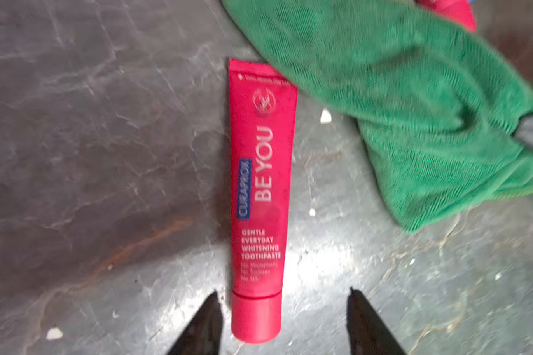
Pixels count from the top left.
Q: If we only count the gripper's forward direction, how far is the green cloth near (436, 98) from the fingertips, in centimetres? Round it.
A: About 9 centimetres, forward only.
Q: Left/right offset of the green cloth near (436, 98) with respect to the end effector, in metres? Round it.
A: Maybe 0.09 metres right.
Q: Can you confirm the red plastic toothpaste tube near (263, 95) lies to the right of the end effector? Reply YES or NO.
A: NO
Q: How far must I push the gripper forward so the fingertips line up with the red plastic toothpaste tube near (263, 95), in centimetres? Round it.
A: 10 centimetres or so.
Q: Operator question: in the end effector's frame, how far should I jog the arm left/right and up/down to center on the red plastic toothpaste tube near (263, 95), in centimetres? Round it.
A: Move the gripper 1 centimetre left and 5 centimetres up.
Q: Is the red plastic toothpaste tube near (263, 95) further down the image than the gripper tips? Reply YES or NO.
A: NO.
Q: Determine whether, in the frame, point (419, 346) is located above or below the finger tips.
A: In the frame, point (419, 346) is below the finger tips.
